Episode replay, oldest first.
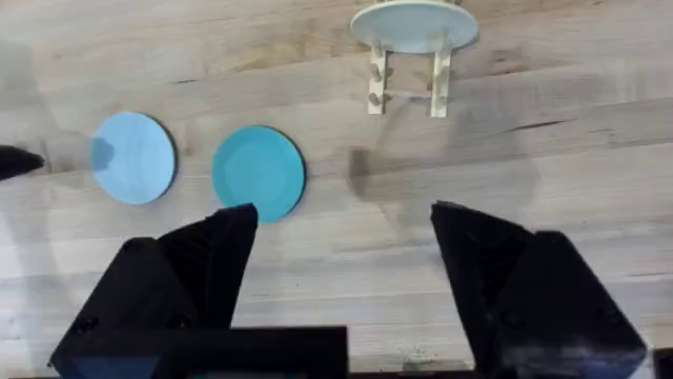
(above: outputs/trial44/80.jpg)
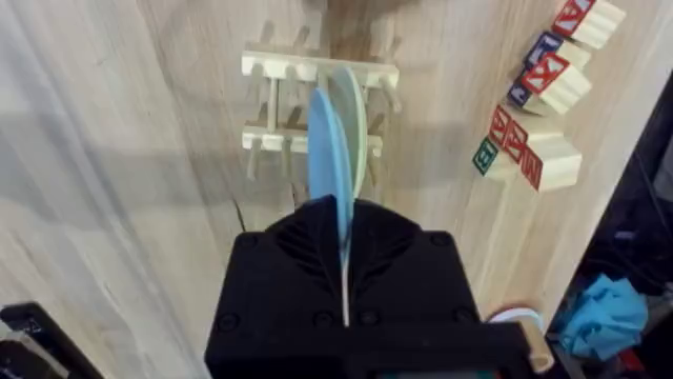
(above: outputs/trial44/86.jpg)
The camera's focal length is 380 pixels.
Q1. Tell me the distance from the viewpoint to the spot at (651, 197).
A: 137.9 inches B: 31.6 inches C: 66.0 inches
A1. C

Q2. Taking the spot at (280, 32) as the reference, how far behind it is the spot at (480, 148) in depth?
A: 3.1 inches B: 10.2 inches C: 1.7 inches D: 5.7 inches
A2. A

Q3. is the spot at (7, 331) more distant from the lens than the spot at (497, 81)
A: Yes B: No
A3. A

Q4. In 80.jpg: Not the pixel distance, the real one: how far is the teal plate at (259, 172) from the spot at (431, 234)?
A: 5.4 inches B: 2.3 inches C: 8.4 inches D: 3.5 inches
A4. C

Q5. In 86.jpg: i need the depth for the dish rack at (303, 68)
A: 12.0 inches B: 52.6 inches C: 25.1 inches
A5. A

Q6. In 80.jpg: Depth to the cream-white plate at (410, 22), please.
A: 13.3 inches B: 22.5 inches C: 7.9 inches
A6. A

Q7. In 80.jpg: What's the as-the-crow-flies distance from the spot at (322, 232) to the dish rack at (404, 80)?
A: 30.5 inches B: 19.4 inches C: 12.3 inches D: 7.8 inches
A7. D

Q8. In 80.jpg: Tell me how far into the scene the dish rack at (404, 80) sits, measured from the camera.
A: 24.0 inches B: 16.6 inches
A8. B

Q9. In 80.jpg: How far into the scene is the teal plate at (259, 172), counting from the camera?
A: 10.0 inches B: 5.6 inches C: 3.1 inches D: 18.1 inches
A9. D

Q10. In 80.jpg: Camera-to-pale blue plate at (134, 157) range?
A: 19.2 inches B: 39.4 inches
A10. A

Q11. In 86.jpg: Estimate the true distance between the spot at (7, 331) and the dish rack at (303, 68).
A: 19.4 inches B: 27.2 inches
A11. A

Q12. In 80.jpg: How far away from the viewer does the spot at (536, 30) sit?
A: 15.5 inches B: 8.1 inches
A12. A

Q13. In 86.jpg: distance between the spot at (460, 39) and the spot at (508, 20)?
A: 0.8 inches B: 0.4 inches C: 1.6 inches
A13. C

